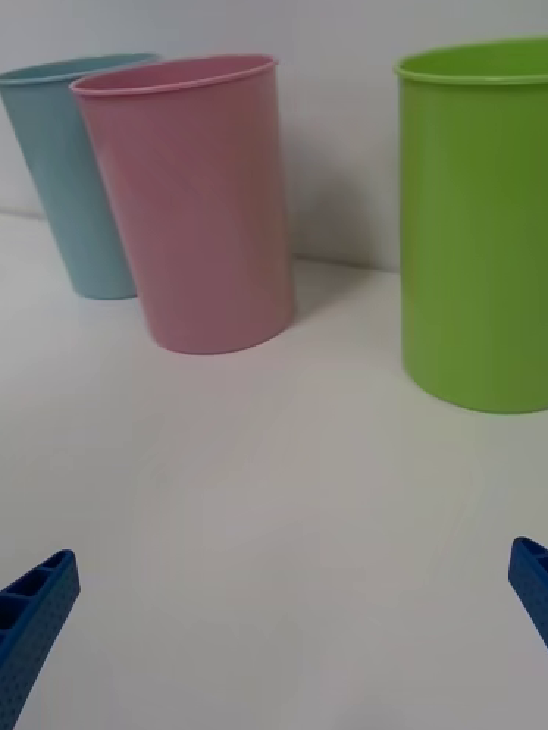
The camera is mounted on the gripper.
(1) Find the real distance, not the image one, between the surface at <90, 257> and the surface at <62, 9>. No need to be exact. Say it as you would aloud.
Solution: Thirty centimetres
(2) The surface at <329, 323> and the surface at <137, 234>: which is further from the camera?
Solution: The surface at <329, 323>
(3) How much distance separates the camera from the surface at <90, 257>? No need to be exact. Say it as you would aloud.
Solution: Sixty-two centimetres
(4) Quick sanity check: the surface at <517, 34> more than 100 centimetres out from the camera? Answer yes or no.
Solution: No
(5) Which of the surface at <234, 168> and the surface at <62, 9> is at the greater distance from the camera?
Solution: The surface at <62, 9>
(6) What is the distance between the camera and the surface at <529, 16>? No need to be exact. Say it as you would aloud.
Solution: Forty-five centimetres
